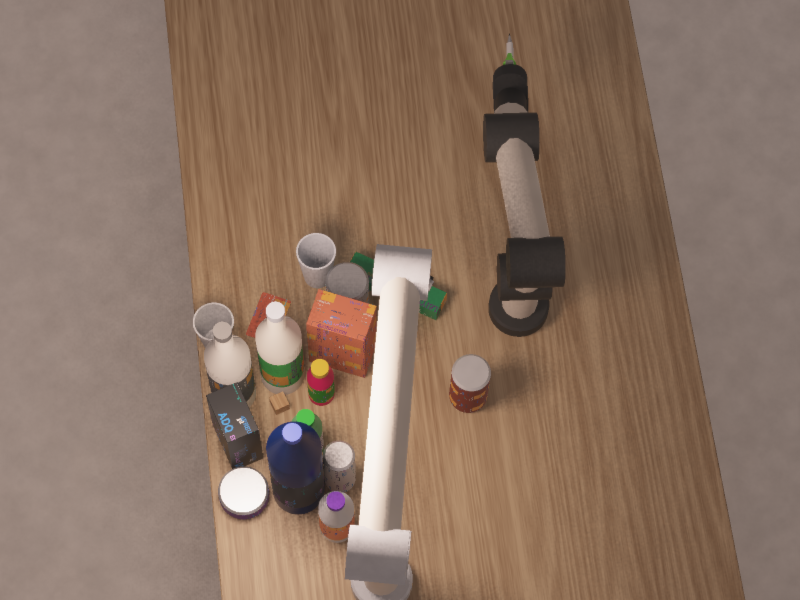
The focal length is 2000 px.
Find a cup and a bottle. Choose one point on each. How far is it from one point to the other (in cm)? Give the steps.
Cup: at (316, 258), depth ≈ 351.8 cm
Bottle: at (296, 467), depth ≈ 314.4 cm
Gap across the image ≈ 33.7 cm
Depth gap = 351.8 - 314.4 = 37.4 cm
Distance = sqrt(gap across the image^2 + depth gap^2) = sqrt(33.7^2 + 37.4^2) = 50.3 cm
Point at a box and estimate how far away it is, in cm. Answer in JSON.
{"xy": [342, 332], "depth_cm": 329.9}
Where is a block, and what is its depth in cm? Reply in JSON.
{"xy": [279, 403], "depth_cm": 341.5}
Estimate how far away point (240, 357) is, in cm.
324.8
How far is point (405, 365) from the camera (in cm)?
294.0
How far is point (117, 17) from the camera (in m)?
4.616
